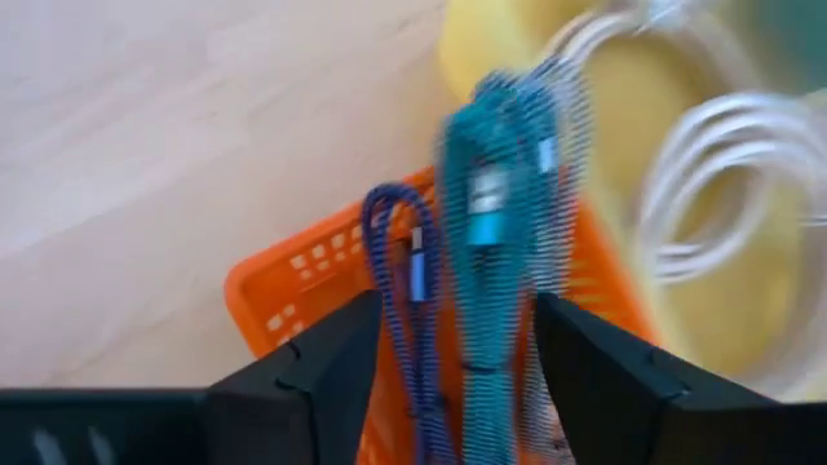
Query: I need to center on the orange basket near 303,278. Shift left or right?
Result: Confirmed: left.
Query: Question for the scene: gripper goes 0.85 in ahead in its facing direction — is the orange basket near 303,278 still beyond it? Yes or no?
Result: yes
